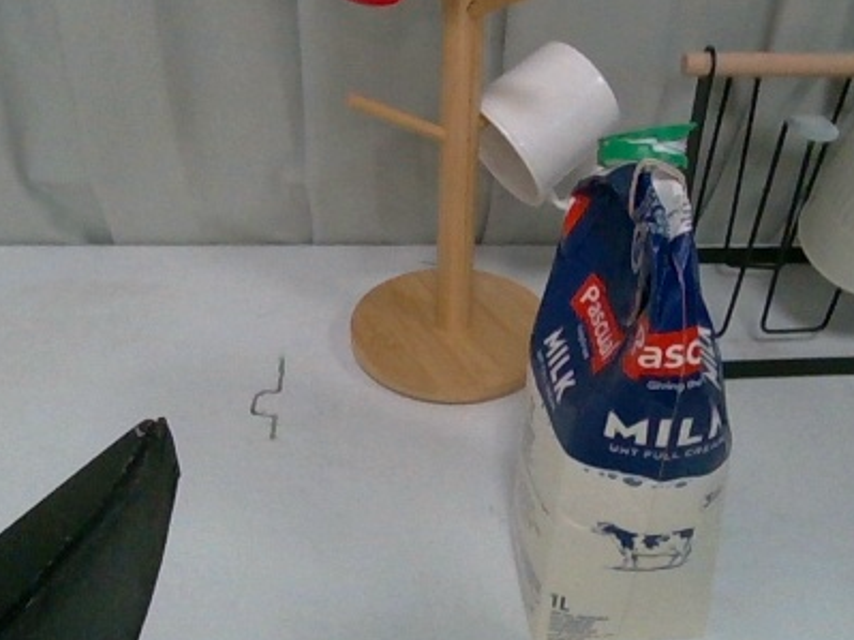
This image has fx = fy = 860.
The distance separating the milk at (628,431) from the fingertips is 0.190 m.
